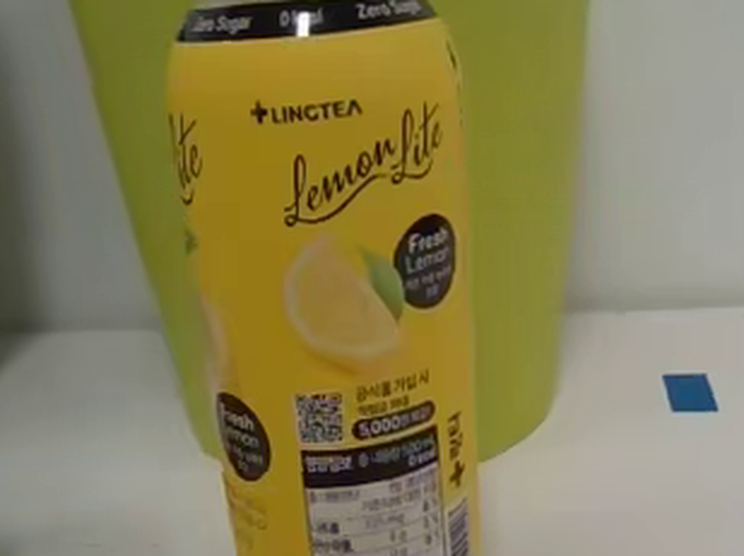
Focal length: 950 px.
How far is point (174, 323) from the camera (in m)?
0.353
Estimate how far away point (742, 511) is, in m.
0.317
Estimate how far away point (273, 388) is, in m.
0.199
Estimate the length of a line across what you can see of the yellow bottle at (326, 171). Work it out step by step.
Physical size ≈ 5.8 cm
Opposite edges: (179, 184), (462, 159)
Apparent size = √((462 - 179)² + (184 - 159)²) = 284 px
